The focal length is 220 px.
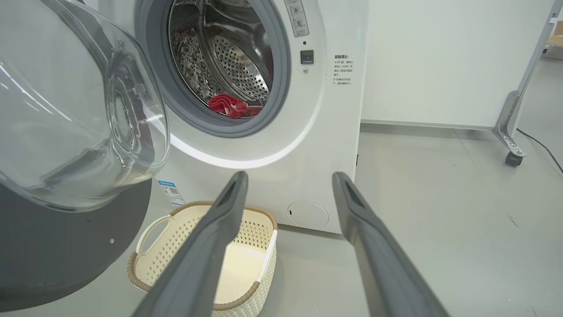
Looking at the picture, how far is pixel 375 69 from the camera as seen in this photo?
0.816m

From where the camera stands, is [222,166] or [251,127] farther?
[222,166]

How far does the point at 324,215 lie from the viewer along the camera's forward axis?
513mm

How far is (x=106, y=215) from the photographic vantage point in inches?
10.69

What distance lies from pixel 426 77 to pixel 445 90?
0.087 metres

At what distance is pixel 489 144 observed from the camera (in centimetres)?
82.3

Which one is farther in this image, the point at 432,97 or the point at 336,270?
the point at 432,97

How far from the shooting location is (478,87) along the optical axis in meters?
0.740

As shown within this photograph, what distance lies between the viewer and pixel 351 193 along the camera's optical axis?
3.48 inches

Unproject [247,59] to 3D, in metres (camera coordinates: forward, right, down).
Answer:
(0.730, -0.110, -0.325)

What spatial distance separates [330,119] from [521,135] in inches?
41.84

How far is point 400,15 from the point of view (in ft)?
2.271

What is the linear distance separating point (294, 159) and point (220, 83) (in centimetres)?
48.2

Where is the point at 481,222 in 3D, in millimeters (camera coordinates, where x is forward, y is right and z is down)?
(558, 540, 178)

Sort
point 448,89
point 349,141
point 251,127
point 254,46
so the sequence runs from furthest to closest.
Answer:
point 448,89 → point 254,46 → point 251,127 → point 349,141

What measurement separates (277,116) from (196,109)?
0.684ft

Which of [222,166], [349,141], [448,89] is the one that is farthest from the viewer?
[448,89]

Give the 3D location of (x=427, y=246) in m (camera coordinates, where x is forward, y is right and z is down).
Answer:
(0.522, 0.364, 0.222)

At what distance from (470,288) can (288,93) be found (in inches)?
21.73

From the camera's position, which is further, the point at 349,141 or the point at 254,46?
the point at 254,46

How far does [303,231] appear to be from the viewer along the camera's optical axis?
58.5 centimetres

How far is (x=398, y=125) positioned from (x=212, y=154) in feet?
2.879

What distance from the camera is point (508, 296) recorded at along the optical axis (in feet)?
1.342
